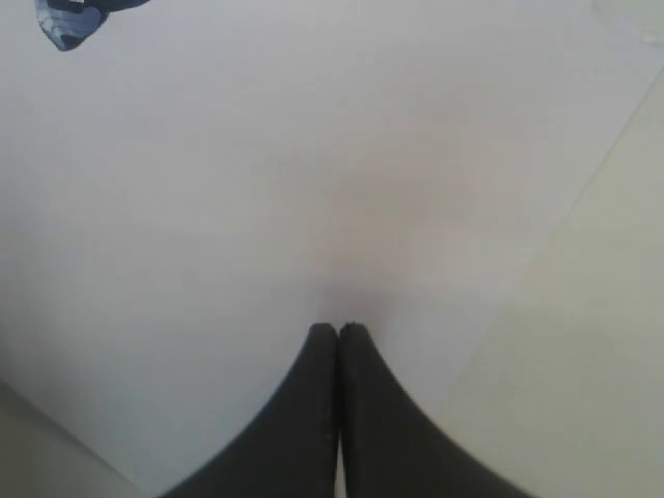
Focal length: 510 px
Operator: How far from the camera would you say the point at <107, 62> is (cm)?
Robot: 15.8 cm.
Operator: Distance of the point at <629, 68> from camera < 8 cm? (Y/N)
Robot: N.
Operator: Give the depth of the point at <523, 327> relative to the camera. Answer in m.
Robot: 0.140 m.
